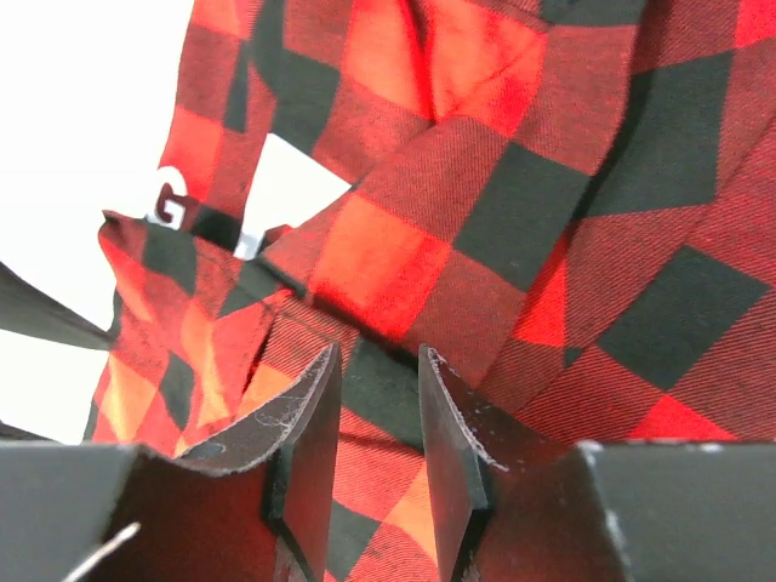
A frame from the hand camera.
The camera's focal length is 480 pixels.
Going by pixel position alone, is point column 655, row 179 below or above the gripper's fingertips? above
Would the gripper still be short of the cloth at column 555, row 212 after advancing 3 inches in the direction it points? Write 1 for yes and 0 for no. 0
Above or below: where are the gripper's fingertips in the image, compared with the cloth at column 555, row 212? below
